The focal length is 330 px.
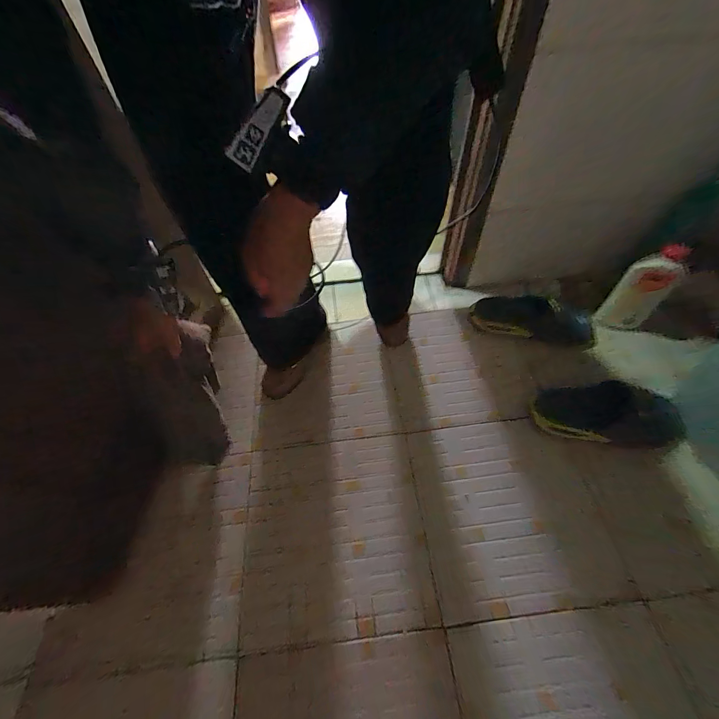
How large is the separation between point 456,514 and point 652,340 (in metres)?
0.581

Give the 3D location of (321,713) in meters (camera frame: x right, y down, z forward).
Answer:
(-0.049, 0.462, 0.430)

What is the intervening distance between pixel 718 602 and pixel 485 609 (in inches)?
12.97

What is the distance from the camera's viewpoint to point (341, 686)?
442 millimetres

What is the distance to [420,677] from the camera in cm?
44.2

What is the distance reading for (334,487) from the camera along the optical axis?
22.99 inches

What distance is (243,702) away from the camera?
1.432 feet

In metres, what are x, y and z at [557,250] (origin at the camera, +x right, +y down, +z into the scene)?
(0.424, -0.234, 0.708)

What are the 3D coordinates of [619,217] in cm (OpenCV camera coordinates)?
(49.1, -26.8, 62.3)

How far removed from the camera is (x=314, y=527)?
0.552 m

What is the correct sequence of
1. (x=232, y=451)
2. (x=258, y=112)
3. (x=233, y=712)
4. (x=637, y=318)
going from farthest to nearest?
1. (x=637, y=318)
2. (x=232, y=451)
3. (x=233, y=712)
4. (x=258, y=112)

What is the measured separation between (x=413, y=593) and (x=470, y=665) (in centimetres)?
10.7

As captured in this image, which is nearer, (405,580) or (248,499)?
(405,580)

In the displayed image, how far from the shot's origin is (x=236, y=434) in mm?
624

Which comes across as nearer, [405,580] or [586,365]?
[405,580]

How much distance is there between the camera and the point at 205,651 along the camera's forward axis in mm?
458

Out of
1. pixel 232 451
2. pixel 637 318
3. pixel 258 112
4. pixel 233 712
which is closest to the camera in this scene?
pixel 258 112

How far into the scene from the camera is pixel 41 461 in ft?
1.478

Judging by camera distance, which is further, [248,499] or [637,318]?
[637,318]

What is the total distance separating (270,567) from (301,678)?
0.465ft

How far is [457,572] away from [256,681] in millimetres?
315

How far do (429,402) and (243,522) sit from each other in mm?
395

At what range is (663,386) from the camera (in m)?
0.671
